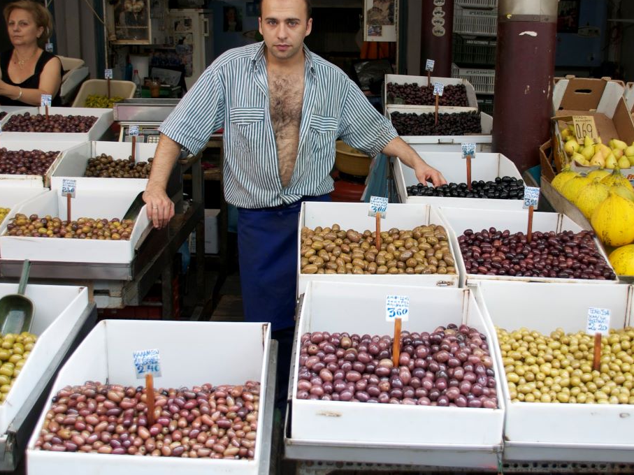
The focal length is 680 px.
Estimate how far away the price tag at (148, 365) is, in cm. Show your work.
Endpoints: (143, 350), (143, 378)
True size ≈ 8.1 cm
Size in pixels = 378 - 350 = 28 px
Depth = focal length * true size / size in pixels = 680 * 8.1 / 28 = 196.7 cm
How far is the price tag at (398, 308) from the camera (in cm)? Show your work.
Endpoints: (393, 294), (393, 321)
True size ≈ 8.1 cm
Size in pixels = 321 - 294 = 27 px
Depth = focal length * true size / size in pixels = 680 * 8.1 / 27 = 204.0 cm
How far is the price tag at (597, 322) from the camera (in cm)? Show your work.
Endpoints: (598, 307), (598, 334)
True size ≈ 8.2 cm
Size in pixels = 334 - 307 = 27 px
Depth = focal length * true size / size in pixels = 680 * 8.2 / 27 = 206.5 cm
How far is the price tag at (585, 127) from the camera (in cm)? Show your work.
Endpoints: (573, 127), (596, 127)
True size ≈ 14.2 cm
Size in pixels = 596 - 573 = 23 px
Depth = focal length * true size / size in pixels = 680 * 14.2 / 23 = 419.8 cm
